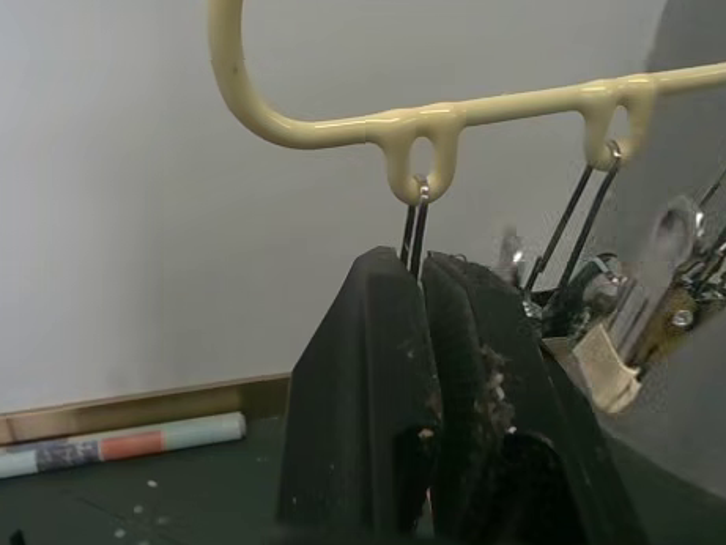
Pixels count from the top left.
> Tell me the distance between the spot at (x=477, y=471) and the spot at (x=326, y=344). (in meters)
About 0.023 meters, straight-line.
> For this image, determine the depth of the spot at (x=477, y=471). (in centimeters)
About 6.5 centimeters.
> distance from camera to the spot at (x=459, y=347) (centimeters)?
It's about 7.4 centimeters away.
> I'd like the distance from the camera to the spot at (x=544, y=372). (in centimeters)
7.0 centimeters or so.
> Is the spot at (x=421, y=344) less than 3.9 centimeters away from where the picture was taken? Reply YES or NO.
NO.
